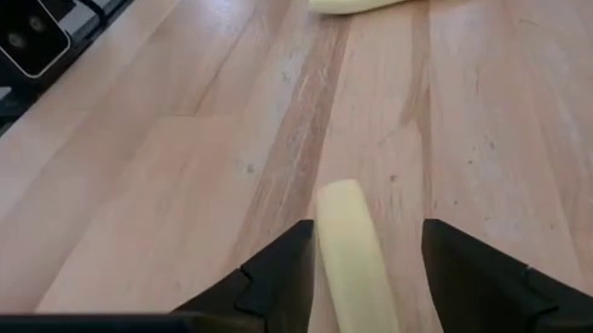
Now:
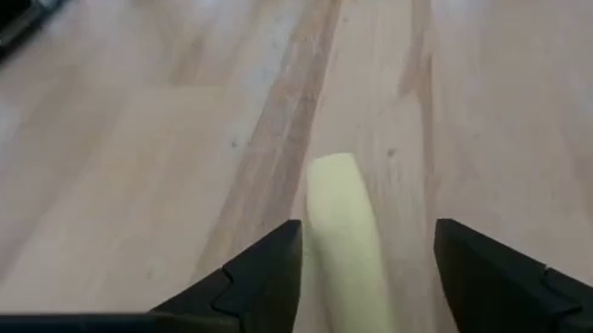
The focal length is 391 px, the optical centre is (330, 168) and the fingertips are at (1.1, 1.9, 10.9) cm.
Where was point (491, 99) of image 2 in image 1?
[484, 128]
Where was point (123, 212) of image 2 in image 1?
[153, 227]
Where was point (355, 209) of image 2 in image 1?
[360, 231]
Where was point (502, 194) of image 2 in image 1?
[493, 215]
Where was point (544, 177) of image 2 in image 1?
[532, 201]
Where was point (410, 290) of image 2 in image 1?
[410, 304]
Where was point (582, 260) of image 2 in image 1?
[564, 275]
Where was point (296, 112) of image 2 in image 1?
[306, 141]
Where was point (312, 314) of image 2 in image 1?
[324, 326]
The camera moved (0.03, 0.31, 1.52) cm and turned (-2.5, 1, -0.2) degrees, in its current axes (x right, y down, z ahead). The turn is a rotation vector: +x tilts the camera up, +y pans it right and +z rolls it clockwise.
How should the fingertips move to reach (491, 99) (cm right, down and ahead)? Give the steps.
Same point in image 1: (484, 128)
Lens distortion: small
Corrected for the turn = (484, 128) rotated by (2.5, -1, 0.2) degrees = (477, 112)
Shift in x = 477 - 491 = -14 px
Pixels from centre = 477 - 330 = 147 px
Depth = (focal length * move right - pixels from centre * move ahead) / shift = (391 * 0.03 - 147 * 1.52) / (-14) = (11.73 - 223.44) / (-14) = -211.71 / (-14) = 15.1 cm
Right of the camera = (x - centre x) * depth / focal length = (491 - 330) * 15.1 / 391 = 6.2 cm
Down from the camera = (y - centre y) * depth / focal length = (99 - 168) * 15.1 / 391 = -2.7 cm
Offset = (right, down, depth) - fingertips = (6.2, -2.7, 15.1) - (1.1, 1.9, 10.9) = (5.1, -4.6, 4.2) cm
If I closed now, would that point be between the fingertips? no
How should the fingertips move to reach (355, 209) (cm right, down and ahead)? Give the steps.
Same point in image 1: (360, 231)
Lens distortion: small
Corrected for the turn = (360, 231) rotated by (2.5, -1, 0.2) degrees = (353, 214)
Shift in y = 214 - 209 = 5 px, too small to triangulate
Estimated depth ≈ 11.6 cm
Right of the camera = (x - centre x) * depth / focal length = (355 - 330) * 11.6 / 391 = 0.7 cm
Down from the camera = (y - centre y) * depth / focal length = (209 - 168) * 11.6 / 391 = 1.2 cm
Offset = (right, down, depth) - fingertips = (0.7, 1.2, 11.6) - (1.1, 1.9, 10.9) = (-0.4, -0.7, 0.7) cm
If I closed now, would that point be between the fingertips? maybe
